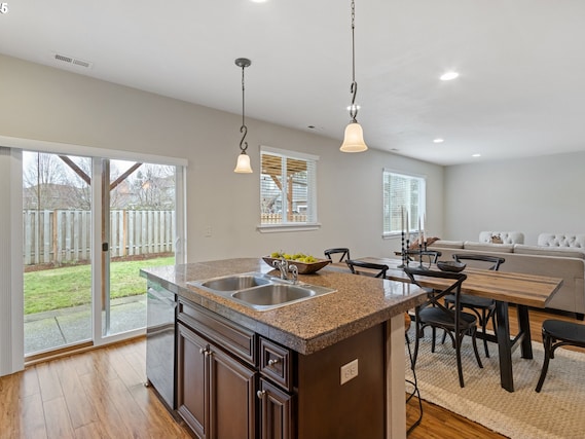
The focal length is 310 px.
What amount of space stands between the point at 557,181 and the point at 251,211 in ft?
24.2

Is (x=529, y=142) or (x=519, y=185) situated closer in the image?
(x=529, y=142)

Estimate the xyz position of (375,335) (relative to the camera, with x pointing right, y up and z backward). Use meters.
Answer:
(0.41, -0.58, -1.54)

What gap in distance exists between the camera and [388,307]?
1483 millimetres

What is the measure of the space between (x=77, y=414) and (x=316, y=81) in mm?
3494

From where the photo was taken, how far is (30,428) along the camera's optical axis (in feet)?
6.52

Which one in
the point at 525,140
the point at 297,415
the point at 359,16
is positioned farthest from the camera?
the point at 525,140

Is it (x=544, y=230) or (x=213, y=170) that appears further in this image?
(x=544, y=230)

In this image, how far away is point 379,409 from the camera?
158 centimetres

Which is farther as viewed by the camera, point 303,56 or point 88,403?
point 303,56

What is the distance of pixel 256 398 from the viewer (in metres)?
1.38

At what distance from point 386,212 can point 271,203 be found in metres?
3.25

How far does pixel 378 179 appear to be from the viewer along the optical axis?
6.69 metres

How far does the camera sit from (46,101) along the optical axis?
2880mm

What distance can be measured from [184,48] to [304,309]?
2413 mm

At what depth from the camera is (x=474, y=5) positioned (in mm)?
2103

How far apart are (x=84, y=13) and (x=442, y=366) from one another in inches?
156

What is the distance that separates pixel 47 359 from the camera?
2.90m

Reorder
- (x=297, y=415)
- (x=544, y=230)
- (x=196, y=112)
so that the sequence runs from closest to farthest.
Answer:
(x=297, y=415), (x=196, y=112), (x=544, y=230)

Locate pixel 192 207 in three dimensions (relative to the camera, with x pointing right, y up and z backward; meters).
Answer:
(-1.23, 0.15, -3.82)

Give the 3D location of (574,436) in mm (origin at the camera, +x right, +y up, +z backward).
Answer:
(1708, -1317, -1900)

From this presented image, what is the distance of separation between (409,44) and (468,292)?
2.06 m

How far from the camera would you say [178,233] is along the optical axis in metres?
3.76
